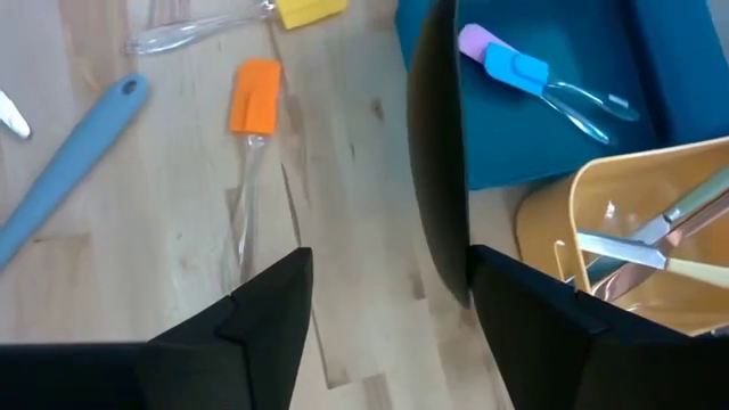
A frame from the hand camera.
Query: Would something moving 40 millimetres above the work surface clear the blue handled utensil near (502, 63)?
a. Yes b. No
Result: a. Yes
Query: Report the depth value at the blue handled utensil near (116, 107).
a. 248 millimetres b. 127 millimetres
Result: a. 248 millimetres
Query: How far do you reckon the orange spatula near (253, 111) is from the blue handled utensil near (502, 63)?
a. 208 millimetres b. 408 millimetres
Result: a. 208 millimetres
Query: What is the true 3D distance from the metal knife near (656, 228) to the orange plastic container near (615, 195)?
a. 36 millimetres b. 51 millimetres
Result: b. 51 millimetres
